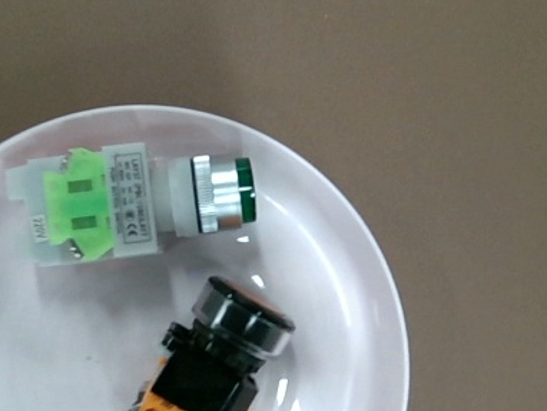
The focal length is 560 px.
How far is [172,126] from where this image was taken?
0.19 m

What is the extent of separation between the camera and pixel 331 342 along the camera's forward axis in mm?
205

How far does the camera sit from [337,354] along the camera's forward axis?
205 mm

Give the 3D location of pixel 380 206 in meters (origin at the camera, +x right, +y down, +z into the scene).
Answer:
(0.041, 0.001, 0.217)

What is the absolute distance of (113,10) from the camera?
0.689ft

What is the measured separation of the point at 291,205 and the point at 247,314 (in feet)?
0.15

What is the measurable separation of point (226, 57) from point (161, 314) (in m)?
0.10

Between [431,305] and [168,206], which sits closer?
[168,206]

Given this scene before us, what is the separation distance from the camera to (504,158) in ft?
0.73

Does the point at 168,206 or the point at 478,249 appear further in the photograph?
the point at 478,249

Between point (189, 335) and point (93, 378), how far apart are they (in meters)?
0.04

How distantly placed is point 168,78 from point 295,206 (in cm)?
6.9

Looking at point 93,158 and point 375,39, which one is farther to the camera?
point 375,39

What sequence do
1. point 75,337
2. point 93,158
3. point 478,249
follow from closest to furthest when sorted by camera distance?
point 93,158
point 75,337
point 478,249

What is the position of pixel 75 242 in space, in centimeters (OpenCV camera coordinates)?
(-6.4, 1.2, 17.7)

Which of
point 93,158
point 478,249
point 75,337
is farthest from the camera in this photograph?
point 478,249

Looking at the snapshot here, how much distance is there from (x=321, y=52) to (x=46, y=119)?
0.352 ft

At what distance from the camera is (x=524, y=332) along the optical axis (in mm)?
219

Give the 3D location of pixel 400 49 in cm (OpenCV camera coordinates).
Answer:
(4.9, -6.1, 22.2)

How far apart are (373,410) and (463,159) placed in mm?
103

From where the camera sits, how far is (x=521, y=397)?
0.22 metres

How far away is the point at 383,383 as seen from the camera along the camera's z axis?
0.20 meters

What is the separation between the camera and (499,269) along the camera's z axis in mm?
220
